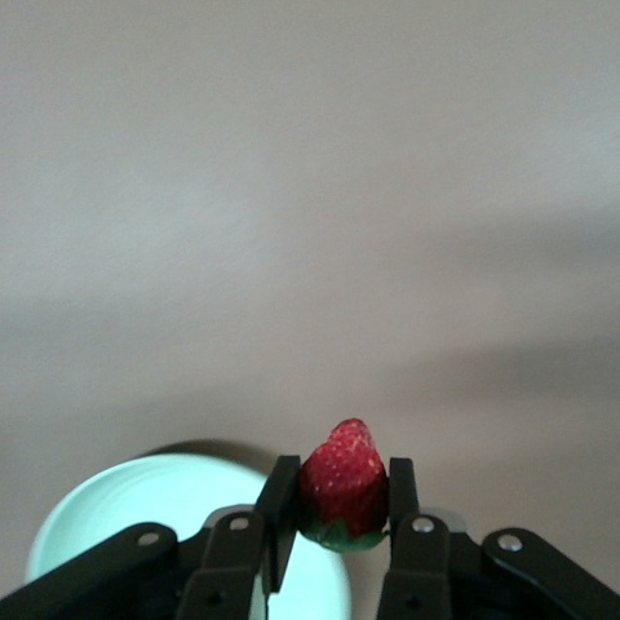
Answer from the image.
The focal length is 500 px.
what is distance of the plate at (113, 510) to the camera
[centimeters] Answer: 32.1
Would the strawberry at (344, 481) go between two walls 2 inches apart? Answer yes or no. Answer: yes
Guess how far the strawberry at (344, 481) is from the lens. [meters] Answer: 0.140
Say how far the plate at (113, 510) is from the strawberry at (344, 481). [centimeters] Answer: 25.5
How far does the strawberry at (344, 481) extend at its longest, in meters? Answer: 0.037
